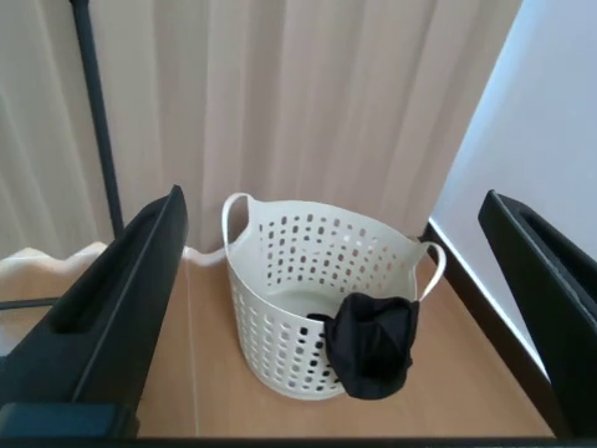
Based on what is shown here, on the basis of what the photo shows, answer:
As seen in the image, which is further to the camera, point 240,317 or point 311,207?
point 311,207

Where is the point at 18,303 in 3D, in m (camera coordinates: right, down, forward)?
(-0.712, 0.202, 1.024)

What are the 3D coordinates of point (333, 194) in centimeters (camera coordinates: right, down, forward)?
(11.3, -9.0, 125.1)

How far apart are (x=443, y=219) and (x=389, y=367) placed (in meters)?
0.78

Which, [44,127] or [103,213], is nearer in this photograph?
[44,127]

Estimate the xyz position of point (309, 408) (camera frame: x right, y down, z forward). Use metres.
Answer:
(0.026, 0.428, 0.927)

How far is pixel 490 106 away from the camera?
3.716 feet

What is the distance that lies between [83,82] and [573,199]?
3.741 ft

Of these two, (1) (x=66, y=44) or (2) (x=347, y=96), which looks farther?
(2) (x=347, y=96)

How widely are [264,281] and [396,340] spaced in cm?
46.4

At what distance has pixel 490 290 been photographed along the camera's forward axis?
1165mm

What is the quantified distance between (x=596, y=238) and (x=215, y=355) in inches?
36.19

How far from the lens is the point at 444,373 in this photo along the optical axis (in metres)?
1.04

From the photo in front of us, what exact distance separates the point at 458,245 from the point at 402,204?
22.4cm

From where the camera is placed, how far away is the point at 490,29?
1.02 metres

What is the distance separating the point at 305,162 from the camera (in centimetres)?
114.3

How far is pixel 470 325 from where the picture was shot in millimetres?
1191

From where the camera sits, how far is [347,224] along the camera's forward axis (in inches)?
40.62

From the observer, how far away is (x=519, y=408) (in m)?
0.98

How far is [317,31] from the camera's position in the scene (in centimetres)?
91.7

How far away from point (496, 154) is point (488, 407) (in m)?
0.67
